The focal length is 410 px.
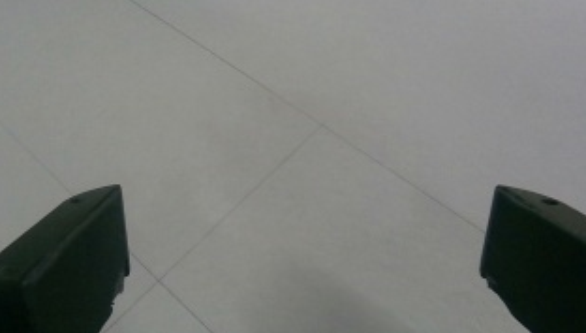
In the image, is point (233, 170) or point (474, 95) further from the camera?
point (474, 95)

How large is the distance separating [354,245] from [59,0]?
19.8 centimetres

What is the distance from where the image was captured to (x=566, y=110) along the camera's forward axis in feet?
0.648

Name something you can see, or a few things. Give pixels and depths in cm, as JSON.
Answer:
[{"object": "white table", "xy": [320, 68], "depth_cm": 19.8}]

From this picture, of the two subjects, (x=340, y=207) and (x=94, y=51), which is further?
(x=94, y=51)

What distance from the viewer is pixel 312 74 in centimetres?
19.6

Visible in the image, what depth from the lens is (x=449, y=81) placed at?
20.1 centimetres

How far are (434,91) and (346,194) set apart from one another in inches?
2.89

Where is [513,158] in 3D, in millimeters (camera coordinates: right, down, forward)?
(93, -3, 179)

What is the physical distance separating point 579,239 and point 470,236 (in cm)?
9.5

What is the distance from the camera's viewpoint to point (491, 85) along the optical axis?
20.2cm

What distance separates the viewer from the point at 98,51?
0.194 m

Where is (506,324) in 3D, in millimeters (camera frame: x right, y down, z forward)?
(72, 53, 140)

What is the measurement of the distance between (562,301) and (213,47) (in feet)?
0.575

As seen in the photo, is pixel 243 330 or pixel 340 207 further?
pixel 340 207

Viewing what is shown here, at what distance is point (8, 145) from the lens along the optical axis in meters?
0.161

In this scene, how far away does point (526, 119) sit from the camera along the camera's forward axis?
192 millimetres

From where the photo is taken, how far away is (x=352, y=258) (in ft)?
0.486
